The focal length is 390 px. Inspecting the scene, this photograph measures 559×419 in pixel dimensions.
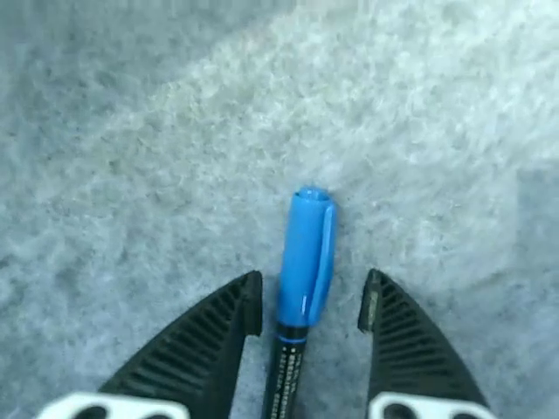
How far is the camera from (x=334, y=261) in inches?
4.76

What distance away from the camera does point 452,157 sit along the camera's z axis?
0.110m

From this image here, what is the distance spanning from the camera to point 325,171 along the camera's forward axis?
116 mm

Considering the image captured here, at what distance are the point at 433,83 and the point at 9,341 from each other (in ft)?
0.554

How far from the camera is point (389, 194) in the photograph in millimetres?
114

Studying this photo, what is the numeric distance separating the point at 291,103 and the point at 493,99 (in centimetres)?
5.5

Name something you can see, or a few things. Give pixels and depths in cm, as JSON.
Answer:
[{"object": "marker", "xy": [306, 253], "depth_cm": 11.4}]

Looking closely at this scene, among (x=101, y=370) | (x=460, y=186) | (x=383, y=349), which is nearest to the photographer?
(x=383, y=349)

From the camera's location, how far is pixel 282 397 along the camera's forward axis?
12.5 centimetres

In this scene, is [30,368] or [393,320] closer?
[393,320]

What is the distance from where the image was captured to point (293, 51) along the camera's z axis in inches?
4.33

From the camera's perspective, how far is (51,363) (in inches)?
5.66

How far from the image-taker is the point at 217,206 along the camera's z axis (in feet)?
0.401

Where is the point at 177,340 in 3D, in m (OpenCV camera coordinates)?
(-0.027, 0.031, 0.094)

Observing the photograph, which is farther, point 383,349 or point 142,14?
point 142,14

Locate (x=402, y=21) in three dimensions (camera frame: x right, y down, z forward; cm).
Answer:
(3.0, -5.0, 10.5)

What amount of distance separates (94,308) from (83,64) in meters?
0.080

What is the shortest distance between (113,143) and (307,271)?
0.072m
